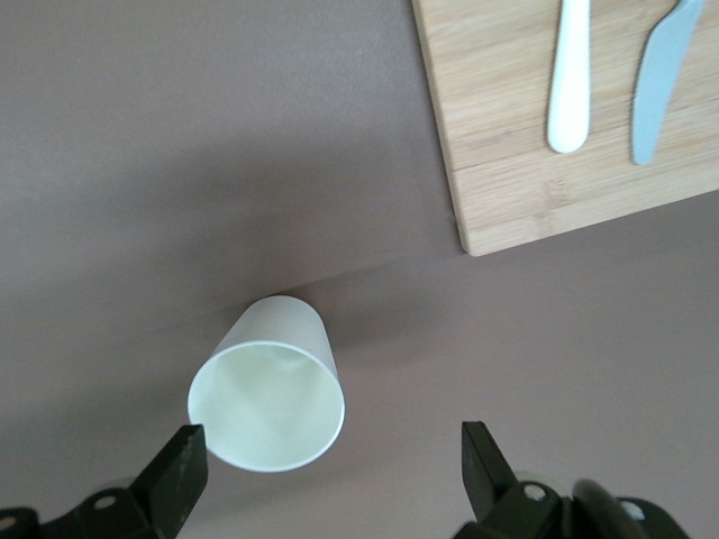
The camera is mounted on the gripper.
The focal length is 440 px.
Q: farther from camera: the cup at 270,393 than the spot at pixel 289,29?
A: yep
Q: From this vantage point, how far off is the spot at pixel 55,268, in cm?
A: 26.0 centimeters
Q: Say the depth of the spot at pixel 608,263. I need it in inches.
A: 11.4 inches
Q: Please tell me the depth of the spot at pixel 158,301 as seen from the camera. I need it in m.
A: 0.273 meters
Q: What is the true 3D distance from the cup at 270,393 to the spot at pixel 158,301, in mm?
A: 91 millimeters
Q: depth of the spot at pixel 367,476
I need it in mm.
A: 333 millimeters
